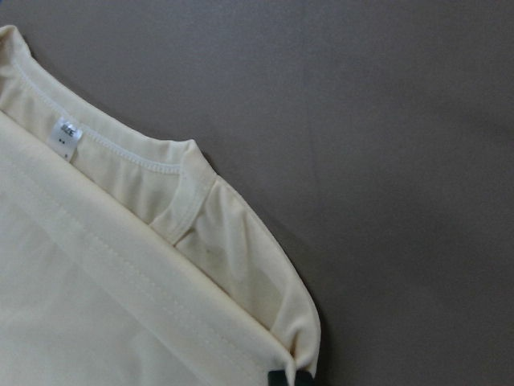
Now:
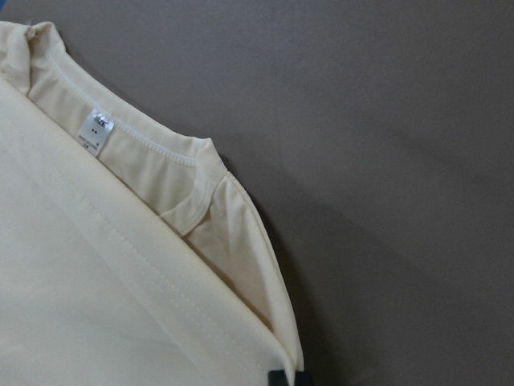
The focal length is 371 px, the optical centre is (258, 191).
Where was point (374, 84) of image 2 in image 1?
[445, 89]
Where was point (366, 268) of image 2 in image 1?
[441, 320]
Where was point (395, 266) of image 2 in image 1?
[479, 319]
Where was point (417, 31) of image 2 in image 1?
[498, 22]
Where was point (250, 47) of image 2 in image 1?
[285, 47]
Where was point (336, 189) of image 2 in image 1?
[399, 220]
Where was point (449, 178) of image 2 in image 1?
out of view
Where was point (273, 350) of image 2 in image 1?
moved
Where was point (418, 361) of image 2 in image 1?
out of view
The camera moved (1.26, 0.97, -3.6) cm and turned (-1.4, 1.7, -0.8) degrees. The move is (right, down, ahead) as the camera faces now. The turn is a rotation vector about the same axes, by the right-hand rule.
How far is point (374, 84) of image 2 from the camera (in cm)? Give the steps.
In image 1: (445, 89)
Lens distortion: small
With the camera's turn undone = (445, 89) rotated by (1.4, -1.7, 0.8) degrees = (434, 83)
Shift in x = 434 - 374 = 60 px
Pixels from centre = 434 - 258 = 176 px
Depth = (focal length × move right - pixels from centre × move ahead) / shift = (371 × 1.26 - 176 × (-3.6)) / 60 = (467.46 - (-633.6)) / 60 = 1101.06 / 60 = 18.4 cm
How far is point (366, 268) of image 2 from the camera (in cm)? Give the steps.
In image 1: (441, 320)
Lens distortion: small
With the camera's turn undone = (441, 320) rotated by (1.4, -1.7, 0.8) degrees = (424, 311)
Shift in x = 424 - 366 = 58 px
Pixels from centre = 424 - 258 = 166 px
Depth = (focal length × move right - pixels from centre × move ahead) / shift = (371 × 1.26 - 166 × (-3.6)) / 58 = (467.46 - (-597.6)) / 58 = 1065.06 / 58 = 18.4 cm
